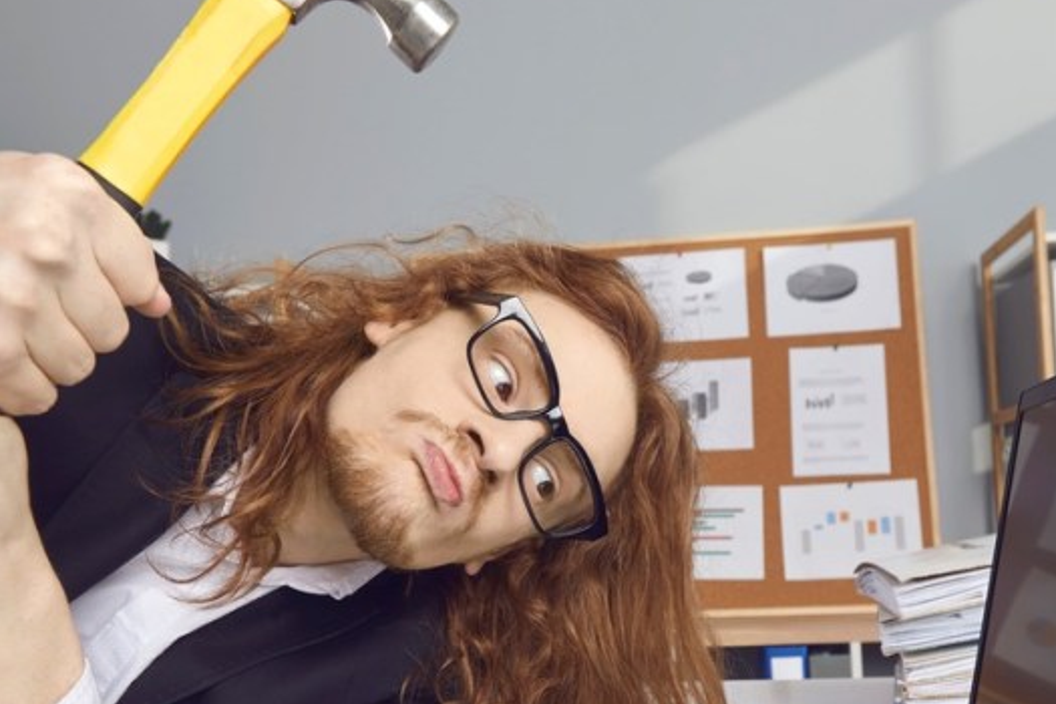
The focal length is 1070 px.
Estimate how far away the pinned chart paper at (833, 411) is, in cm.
244.9
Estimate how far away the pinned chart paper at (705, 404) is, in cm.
249.4
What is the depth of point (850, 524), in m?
2.412
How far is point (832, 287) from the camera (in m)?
2.467
